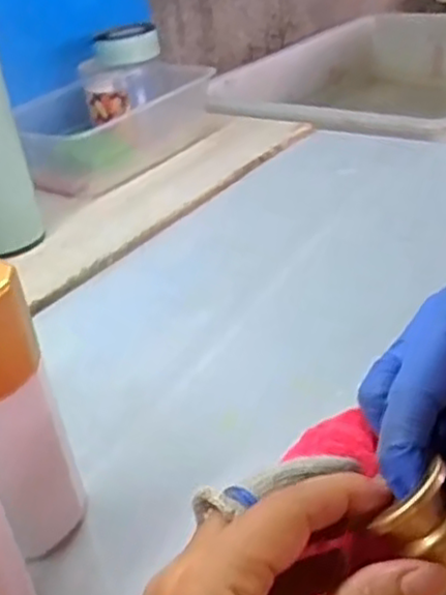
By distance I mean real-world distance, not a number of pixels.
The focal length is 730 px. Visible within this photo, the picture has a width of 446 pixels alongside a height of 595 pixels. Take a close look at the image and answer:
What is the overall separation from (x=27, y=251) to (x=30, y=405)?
28.7 centimetres

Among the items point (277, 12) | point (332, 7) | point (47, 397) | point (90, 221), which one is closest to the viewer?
point (47, 397)

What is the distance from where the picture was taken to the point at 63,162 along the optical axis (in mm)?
673

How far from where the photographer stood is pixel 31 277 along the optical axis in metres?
0.551

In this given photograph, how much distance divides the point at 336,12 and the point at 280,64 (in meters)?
0.207

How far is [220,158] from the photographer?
732 millimetres

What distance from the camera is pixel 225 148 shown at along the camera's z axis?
747mm

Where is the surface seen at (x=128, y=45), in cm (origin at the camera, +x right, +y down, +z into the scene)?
(-9.4, -25.2, 71.6)

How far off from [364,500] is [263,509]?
0.123 feet

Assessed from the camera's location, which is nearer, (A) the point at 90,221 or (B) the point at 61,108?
(A) the point at 90,221

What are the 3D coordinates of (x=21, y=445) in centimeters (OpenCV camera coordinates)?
(-8.5, 6.2, 30.6)

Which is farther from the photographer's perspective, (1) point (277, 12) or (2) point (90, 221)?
(1) point (277, 12)

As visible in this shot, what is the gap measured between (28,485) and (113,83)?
1.694 feet

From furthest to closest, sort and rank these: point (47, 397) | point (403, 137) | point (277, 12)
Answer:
point (277, 12), point (403, 137), point (47, 397)

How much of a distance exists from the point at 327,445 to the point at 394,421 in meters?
0.082

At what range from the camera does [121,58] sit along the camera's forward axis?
28.31 inches

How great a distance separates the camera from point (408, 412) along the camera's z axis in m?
0.251

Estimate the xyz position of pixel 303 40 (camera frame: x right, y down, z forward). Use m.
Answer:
(0.117, -0.374, 1.058)

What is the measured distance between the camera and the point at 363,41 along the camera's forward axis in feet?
3.663

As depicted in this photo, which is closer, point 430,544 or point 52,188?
point 430,544

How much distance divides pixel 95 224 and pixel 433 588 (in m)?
0.451

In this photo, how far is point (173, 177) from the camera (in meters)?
0.703

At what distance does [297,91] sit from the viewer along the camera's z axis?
105.9 cm
